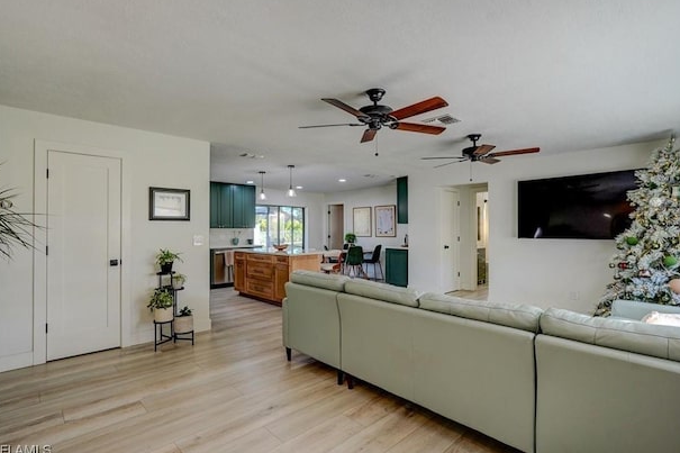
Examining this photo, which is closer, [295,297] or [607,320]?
[607,320]

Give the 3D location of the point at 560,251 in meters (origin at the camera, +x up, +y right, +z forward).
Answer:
(-0.36, 3.24, 5.14)

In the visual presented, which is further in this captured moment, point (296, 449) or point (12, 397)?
point (12, 397)

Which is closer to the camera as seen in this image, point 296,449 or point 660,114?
point 296,449

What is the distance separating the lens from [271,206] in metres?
9.49

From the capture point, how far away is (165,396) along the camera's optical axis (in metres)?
2.64

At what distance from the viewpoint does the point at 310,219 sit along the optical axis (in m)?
10.4

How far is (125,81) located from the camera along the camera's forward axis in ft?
8.39

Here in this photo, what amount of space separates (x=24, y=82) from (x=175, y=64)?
1.32m

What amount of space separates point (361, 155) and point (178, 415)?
400cm

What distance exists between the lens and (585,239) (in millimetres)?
4914

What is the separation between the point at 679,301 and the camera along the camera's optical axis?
3654 mm

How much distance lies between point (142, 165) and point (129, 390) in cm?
237

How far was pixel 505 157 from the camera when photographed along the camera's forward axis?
5442mm

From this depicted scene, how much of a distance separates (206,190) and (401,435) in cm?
353

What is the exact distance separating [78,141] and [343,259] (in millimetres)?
5134

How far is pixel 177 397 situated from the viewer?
2.63 meters

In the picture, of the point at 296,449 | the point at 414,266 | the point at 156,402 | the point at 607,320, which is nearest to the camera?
the point at 607,320

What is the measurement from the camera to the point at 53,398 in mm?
2595

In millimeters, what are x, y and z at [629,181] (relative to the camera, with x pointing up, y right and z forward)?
(578, 3719, 4493)

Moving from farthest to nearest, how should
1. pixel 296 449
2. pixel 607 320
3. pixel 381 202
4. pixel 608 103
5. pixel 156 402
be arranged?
pixel 381 202 → pixel 608 103 → pixel 156 402 → pixel 296 449 → pixel 607 320

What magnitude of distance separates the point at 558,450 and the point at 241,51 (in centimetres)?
280

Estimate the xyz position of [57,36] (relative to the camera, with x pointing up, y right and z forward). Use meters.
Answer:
(1.10, -1.63, 1.96)
